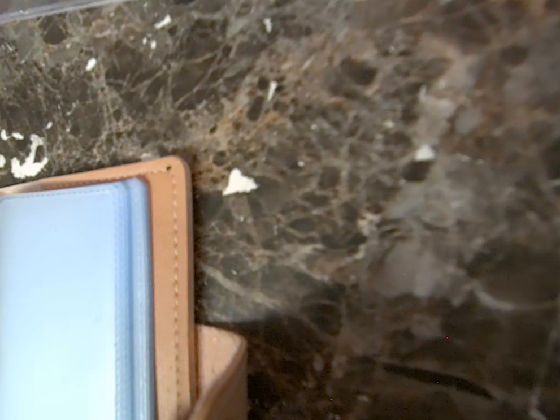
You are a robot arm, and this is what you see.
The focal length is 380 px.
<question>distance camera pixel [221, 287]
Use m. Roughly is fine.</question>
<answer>0.10 m</answer>
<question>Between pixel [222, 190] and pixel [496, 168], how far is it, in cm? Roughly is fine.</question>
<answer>5 cm</answer>
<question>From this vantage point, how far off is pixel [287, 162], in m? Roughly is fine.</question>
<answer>0.09 m</answer>
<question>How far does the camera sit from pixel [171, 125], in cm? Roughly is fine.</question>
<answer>10 cm</answer>
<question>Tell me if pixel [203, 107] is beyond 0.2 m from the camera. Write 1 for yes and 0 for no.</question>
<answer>0</answer>
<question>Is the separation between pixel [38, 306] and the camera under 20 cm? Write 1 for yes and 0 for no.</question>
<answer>1</answer>
